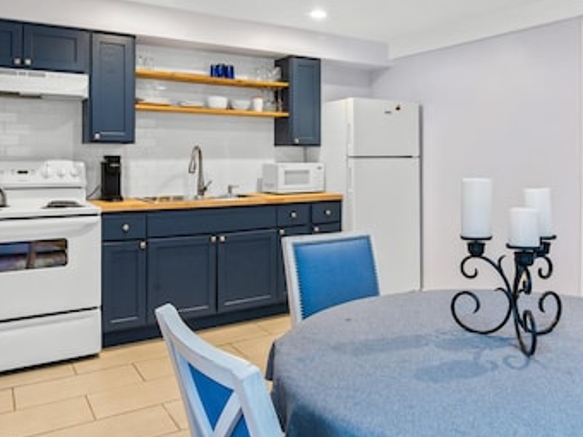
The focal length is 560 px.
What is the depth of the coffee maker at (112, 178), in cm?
403.1
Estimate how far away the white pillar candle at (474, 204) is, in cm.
162.9
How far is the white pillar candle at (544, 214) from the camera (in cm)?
165.9
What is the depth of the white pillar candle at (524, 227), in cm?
157.5
